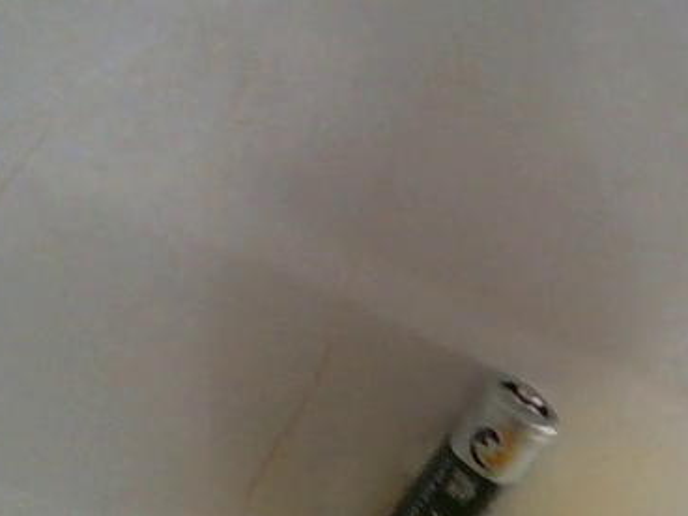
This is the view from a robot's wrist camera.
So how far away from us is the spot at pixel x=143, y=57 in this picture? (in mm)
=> 82
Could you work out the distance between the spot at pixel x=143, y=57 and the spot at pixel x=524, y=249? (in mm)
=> 47
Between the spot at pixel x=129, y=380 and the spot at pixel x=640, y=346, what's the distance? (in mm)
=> 64
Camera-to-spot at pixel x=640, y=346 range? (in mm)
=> 85
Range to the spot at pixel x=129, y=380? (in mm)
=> 95
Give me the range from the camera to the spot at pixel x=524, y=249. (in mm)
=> 83
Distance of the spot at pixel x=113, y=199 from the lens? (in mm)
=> 88
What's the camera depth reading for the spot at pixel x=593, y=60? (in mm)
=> 76
